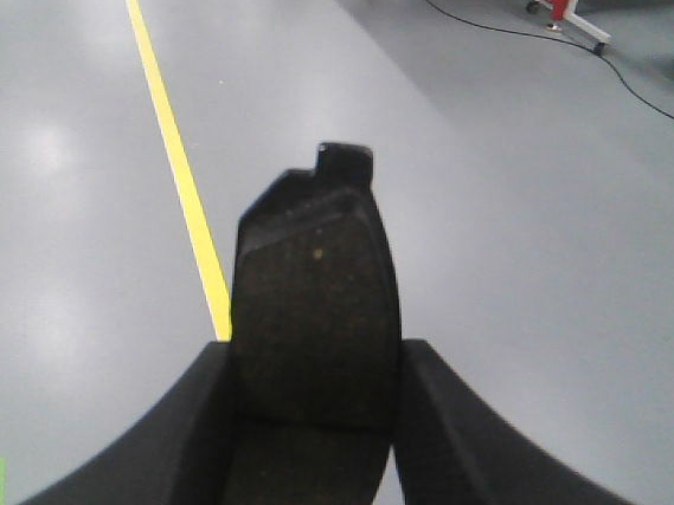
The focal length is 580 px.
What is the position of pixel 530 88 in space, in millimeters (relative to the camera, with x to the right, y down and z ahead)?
(787, -674, 2403)

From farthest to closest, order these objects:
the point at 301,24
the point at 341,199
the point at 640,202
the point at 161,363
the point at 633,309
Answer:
the point at 301,24 → the point at 640,202 → the point at 633,309 → the point at 161,363 → the point at 341,199

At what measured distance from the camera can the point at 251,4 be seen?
2956mm

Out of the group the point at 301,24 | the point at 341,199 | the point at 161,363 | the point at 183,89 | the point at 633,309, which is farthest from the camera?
the point at 301,24

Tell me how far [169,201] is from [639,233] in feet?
4.564

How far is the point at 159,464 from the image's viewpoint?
8.2cm

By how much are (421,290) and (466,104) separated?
105.1cm

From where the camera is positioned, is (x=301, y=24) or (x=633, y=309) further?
(x=301, y=24)

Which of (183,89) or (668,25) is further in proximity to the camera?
(668,25)

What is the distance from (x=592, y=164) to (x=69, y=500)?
2.163m

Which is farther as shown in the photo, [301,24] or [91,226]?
[301,24]

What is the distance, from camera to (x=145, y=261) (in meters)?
1.537

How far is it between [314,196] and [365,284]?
2.0cm

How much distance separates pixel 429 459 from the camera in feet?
0.331

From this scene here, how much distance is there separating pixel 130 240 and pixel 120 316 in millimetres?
274

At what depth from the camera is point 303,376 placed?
4.81 inches

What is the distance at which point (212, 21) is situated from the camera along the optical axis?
2759mm

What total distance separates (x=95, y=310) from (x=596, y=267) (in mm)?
1321

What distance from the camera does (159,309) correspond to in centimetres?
142.0

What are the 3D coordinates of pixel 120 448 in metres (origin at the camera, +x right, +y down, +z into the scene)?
(-0.032, 0.029, 0.086)

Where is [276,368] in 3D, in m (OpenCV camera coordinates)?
(-0.013, 0.024, 0.122)

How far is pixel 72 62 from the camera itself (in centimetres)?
238.4

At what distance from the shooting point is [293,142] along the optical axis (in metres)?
2.000
